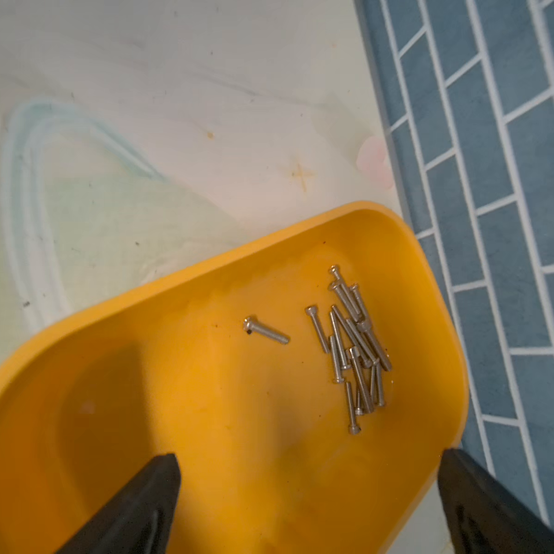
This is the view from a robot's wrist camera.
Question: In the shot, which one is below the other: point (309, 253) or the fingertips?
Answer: the fingertips

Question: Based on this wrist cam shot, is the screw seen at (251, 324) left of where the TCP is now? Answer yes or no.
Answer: yes

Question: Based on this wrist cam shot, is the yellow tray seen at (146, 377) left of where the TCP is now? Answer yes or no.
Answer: yes

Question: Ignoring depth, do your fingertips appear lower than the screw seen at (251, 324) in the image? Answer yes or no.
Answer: yes

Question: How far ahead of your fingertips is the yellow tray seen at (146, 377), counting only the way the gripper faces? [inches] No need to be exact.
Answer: 3

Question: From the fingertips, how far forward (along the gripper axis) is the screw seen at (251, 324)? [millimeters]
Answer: 120

